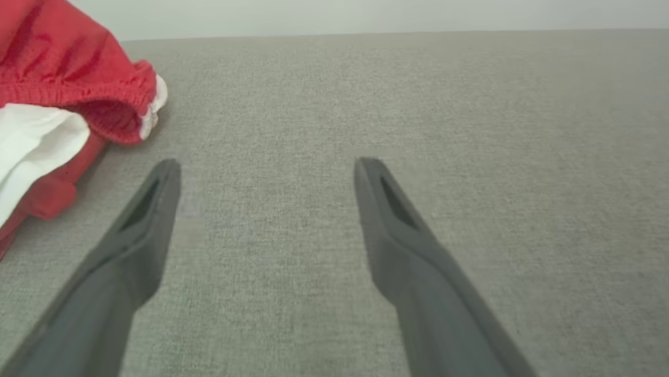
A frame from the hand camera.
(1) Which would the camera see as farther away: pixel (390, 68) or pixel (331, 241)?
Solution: Looks like pixel (390, 68).
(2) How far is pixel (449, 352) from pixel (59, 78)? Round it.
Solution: I'd say 26 centimetres.
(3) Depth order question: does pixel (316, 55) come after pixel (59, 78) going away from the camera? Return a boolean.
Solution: true
